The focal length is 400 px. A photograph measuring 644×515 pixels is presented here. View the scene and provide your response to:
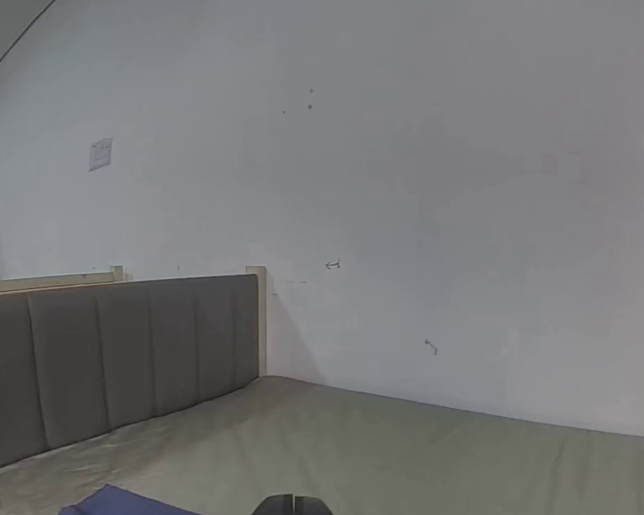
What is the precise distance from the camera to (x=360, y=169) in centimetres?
124.8

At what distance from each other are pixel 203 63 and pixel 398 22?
850 mm

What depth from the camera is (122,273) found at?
1804 mm

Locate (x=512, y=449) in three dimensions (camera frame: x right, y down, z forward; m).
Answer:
(0.449, 0.417, 0.773)

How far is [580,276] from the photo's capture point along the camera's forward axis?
0.94 metres

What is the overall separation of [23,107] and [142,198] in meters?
2.00

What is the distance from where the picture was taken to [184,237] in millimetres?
1598

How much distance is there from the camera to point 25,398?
61.3cm

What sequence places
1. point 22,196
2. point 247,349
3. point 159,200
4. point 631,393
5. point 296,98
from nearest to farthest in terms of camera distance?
1. point 631,393
2. point 247,349
3. point 296,98
4. point 159,200
5. point 22,196

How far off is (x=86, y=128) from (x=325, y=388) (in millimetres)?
1984

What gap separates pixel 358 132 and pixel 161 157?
0.93 metres

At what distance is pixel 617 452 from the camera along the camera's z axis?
0.72m

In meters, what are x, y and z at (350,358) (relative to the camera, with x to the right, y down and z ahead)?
(0.095, 0.321, 1.251)

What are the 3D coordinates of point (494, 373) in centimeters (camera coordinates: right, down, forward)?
(49.7, 31.2, 103.9)

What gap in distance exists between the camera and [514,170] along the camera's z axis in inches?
40.69

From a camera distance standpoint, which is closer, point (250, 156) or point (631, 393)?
point (631, 393)

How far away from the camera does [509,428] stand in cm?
90.5

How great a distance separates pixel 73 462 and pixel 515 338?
1.14 m

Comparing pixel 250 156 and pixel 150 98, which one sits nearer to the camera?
pixel 250 156

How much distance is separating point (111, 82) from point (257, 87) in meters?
1.07

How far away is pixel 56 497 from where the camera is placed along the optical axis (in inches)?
19.14

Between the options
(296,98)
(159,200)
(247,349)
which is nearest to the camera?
(247,349)

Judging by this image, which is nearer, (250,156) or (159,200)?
(250,156)
